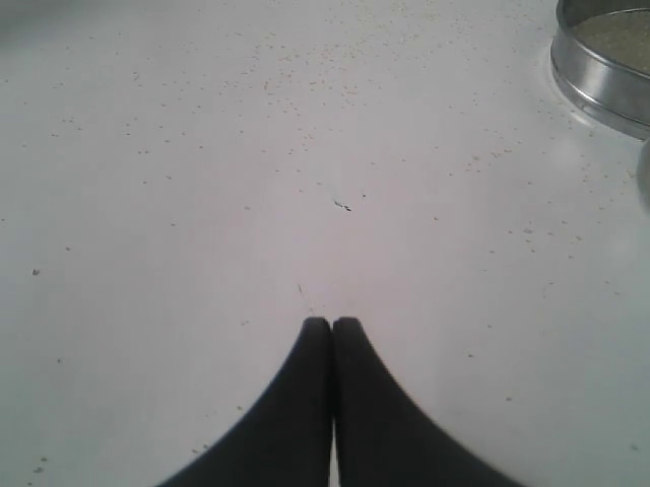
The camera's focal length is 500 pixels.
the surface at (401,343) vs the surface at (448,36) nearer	the surface at (401,343)
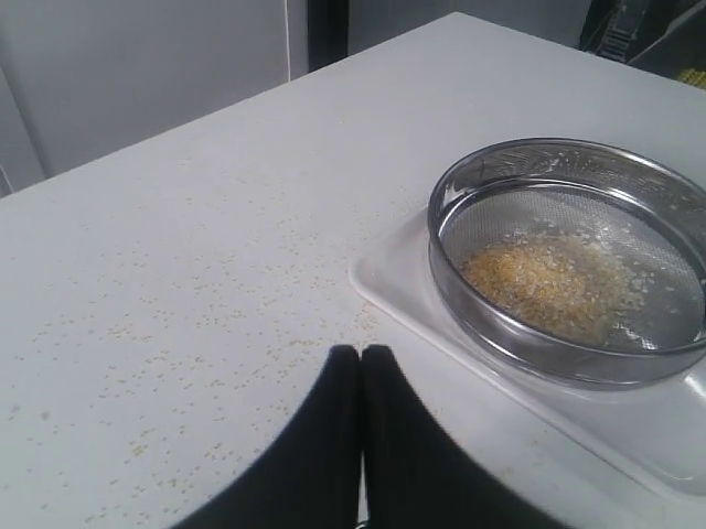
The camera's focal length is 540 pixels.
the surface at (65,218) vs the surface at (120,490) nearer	the surface at (120,490)
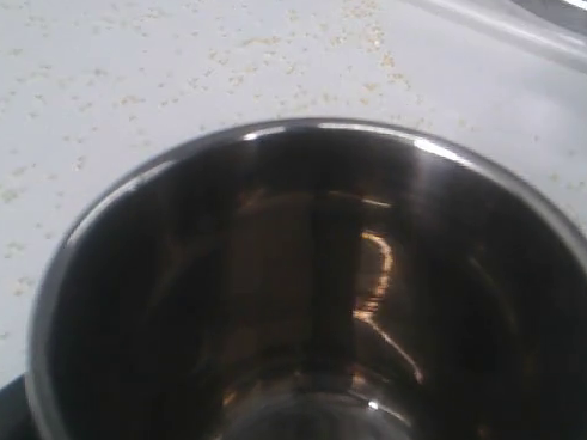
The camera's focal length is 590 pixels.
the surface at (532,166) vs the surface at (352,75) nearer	the surface at (532,166)
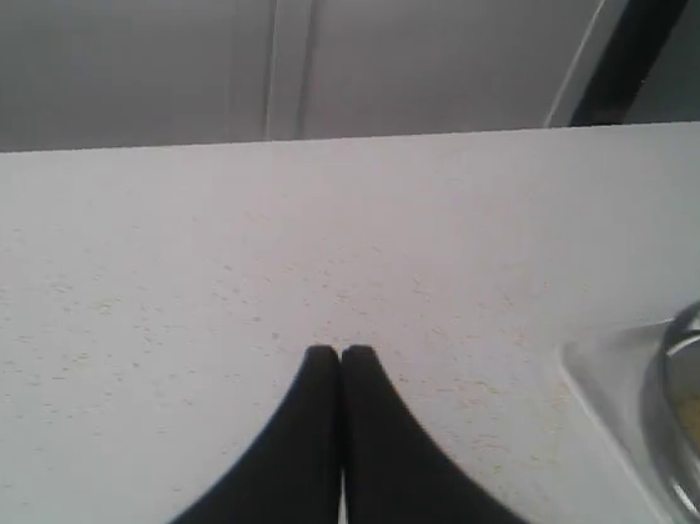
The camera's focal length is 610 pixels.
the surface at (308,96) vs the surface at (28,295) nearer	the surface at (28,295)
